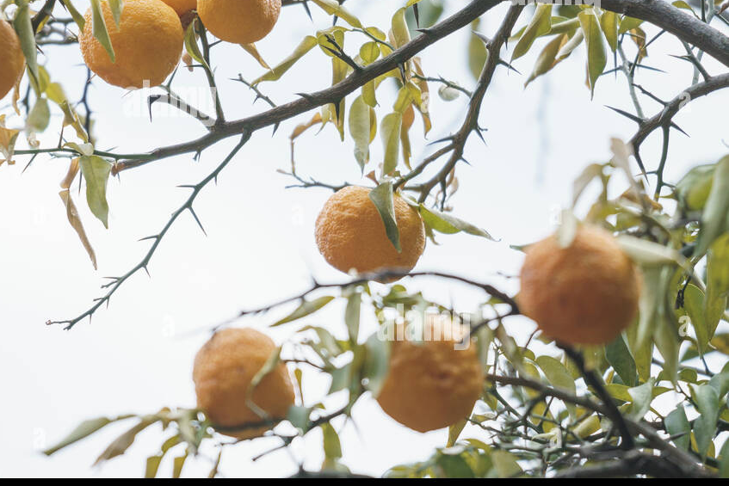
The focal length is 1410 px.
distance from camera to the ripe yellow fruit at column 580, row 287, in inches? Roughly is fine.
29 in.
